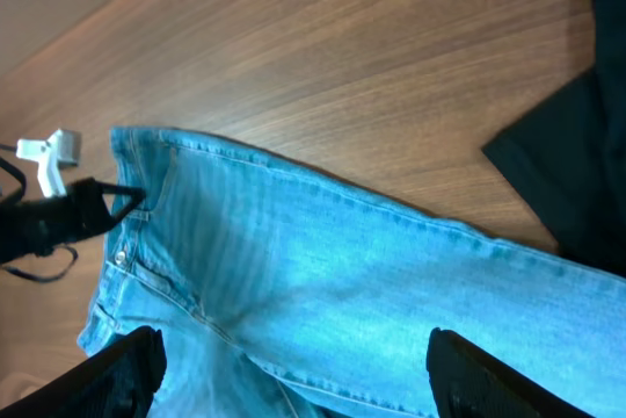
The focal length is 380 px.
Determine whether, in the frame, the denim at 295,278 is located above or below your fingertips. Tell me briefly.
In the frame, the denim at 295,278 is above the fingertips.
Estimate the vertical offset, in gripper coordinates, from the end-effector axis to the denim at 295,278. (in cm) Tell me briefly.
You'd move 17.0 cm down.
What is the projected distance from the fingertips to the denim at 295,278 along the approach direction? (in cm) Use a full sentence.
Ignoring sideways offset, the denim at 295,278 is ahead of the fingertips along the gripper's pointing direction by 27.2 cm.
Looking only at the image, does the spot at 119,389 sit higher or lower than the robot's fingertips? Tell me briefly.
The spot at 119,389 is lower in the image.
